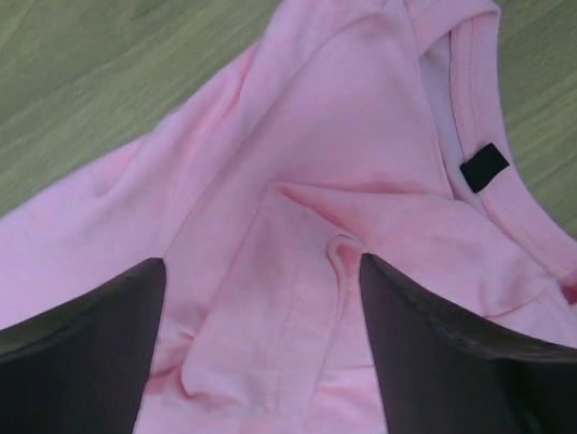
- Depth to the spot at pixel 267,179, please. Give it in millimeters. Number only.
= 218
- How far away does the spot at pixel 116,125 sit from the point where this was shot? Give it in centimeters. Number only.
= 21.2
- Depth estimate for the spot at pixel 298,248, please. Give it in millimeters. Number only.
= 226
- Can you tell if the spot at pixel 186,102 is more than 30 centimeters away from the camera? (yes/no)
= no
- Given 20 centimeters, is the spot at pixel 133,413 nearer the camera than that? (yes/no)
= yes
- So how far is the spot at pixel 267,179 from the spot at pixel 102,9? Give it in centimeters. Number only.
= 11.4
